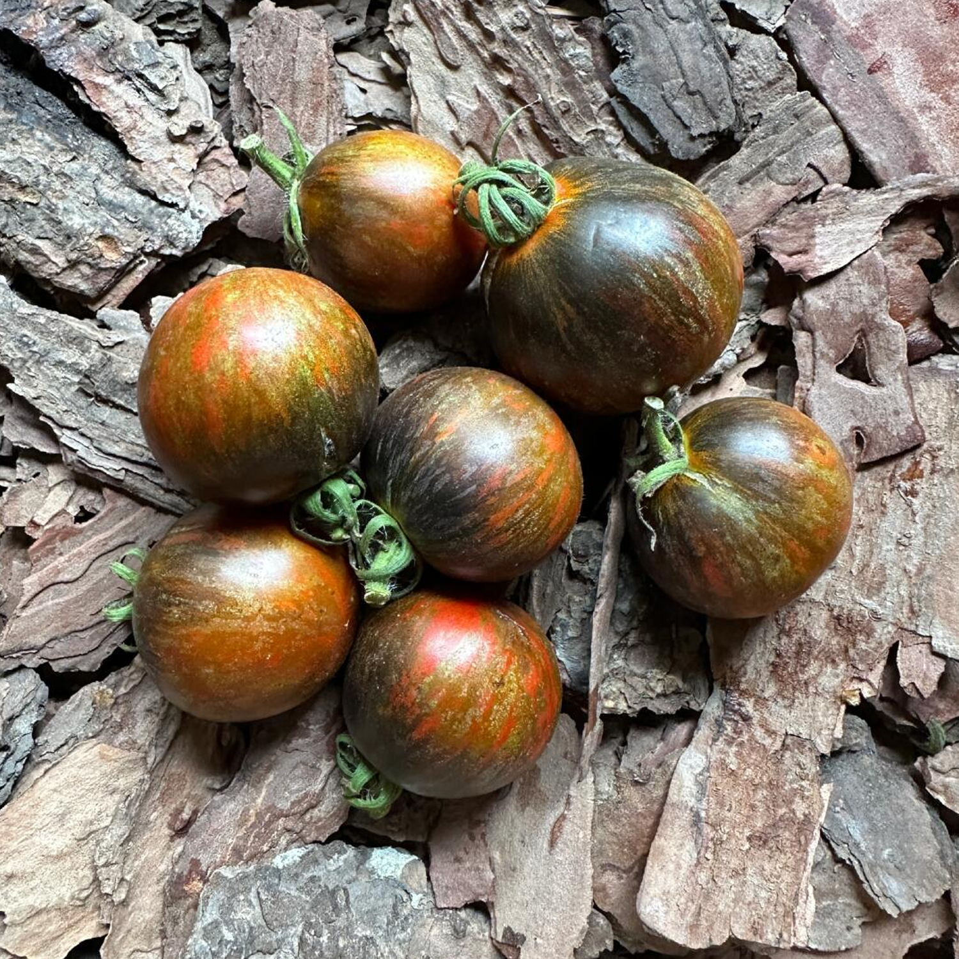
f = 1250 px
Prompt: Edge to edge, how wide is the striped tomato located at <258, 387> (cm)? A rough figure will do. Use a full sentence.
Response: For the striped tomato located at <258, 387>, the width is 4 centimetres.

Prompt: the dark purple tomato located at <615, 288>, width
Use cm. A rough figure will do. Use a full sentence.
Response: The true width of the dark purple tomato located at <615, 288> is 4 centimetres.

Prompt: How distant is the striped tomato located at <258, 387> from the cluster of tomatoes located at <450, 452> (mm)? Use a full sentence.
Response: The direct distance between the cluster of tomatoes located at <450, 452> and the striped tomato located at <258, 387> works out to 32 millimetres.

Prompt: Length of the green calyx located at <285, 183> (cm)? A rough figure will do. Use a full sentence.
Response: At full length, the green calyx located at <285, 183> measures close to 3 centimetres.

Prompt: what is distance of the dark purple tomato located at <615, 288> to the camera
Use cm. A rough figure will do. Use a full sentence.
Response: The camera is separated from the dark purple tomato located at <615, 288> by 20 centimetres.

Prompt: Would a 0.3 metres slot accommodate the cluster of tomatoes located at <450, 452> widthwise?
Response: Yes

